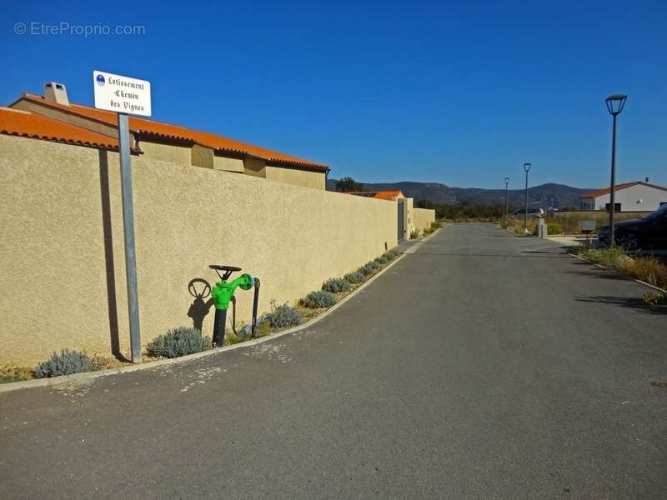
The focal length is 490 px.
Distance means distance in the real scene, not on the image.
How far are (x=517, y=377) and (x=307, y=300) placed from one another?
16.3 feet

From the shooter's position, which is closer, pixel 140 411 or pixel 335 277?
pixel 140 411

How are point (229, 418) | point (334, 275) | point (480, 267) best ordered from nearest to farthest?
point (229, 418) < point (334, 275) < point (480, 267)

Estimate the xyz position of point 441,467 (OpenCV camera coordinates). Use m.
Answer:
(0.73, 1.48, 3.30)

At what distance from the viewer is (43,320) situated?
4.65 metres

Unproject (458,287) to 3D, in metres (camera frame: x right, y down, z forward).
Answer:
(2.98, 0.90, 11.55)

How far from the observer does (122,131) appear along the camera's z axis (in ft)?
16.4

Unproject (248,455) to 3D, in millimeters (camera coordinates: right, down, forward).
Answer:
(-601, 1460, 3451)

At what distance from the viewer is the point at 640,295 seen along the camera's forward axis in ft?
32.9

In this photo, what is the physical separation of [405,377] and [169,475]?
269 cm

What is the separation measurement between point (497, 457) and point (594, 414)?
4.32 feet

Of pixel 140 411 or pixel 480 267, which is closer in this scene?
pixel 140 411

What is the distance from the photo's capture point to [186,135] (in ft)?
55.5

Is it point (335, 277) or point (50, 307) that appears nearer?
point (50, 307)

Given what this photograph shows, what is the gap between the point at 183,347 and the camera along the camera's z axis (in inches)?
220

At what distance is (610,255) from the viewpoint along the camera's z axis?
1551cm

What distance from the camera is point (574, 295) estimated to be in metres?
10.3

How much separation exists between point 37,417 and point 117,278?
1.68 m

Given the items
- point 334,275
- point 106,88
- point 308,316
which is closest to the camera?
point 106,88

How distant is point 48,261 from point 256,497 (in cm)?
311

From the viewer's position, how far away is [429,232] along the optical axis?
148ft

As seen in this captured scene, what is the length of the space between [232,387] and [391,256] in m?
14.9

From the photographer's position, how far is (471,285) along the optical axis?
11906 mm
